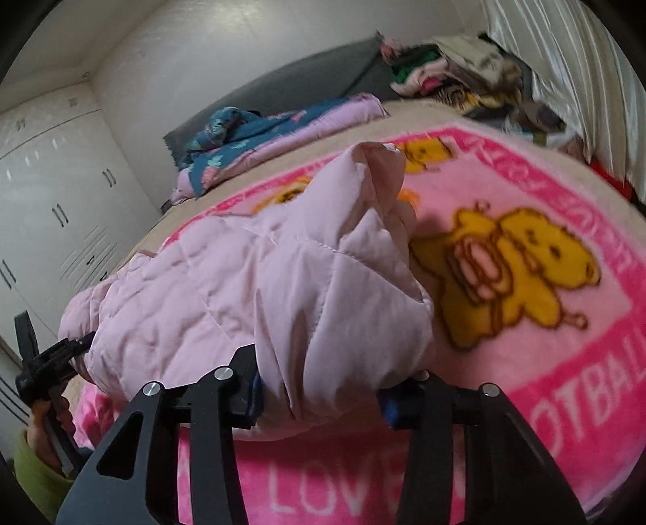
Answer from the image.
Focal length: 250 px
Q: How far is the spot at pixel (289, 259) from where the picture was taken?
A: around 93 millimetres
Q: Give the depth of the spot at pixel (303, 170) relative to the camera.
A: around 700 millimetres
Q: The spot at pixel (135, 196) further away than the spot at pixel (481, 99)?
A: yes
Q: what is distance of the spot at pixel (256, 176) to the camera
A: around 1042 millimetres
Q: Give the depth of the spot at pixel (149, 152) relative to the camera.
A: around 2070 millimetres
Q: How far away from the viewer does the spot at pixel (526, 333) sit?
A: around 144 millimetres
